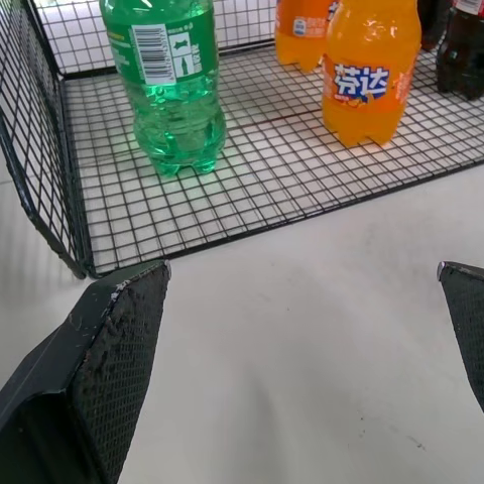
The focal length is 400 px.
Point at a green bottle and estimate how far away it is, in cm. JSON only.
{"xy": [163, 40], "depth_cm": 21.7}
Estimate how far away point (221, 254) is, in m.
0.232
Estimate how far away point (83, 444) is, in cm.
6.1
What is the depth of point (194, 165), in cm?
28.1
